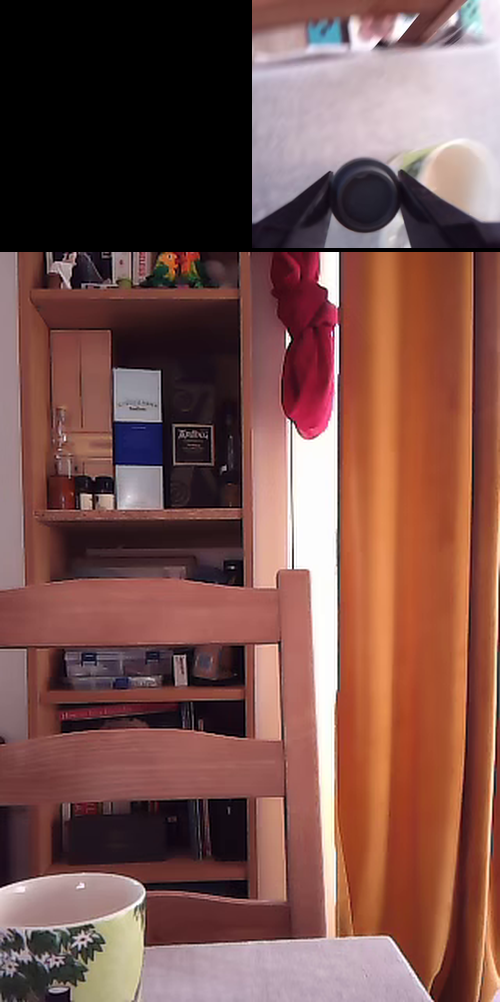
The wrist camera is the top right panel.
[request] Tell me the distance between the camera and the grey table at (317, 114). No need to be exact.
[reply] 21 centimetres
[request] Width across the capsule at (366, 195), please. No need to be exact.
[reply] 3 centimetres
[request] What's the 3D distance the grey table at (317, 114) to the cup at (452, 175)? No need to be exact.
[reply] 15 centimetres
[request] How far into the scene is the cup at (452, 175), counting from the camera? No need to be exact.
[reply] 24 centimetres
